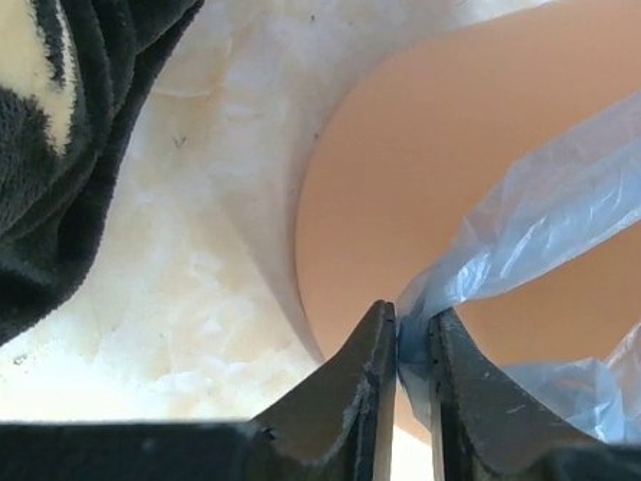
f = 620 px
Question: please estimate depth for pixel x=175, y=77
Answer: Depth: 26.1cm.

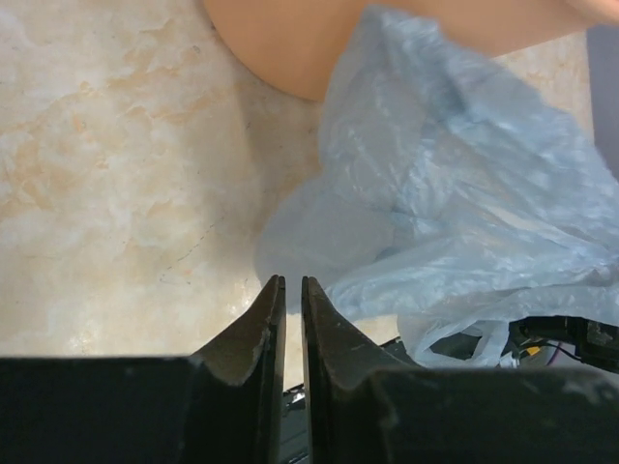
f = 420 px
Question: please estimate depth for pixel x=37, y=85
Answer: Depth: 25.8cm.

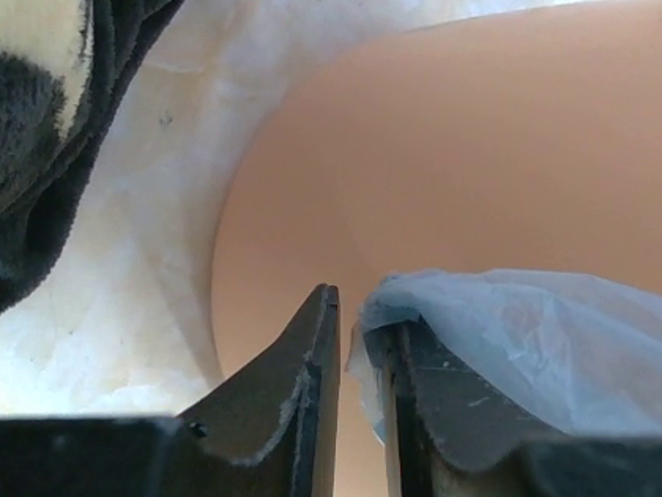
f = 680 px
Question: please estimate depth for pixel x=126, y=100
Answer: Depth: 23.2cm.

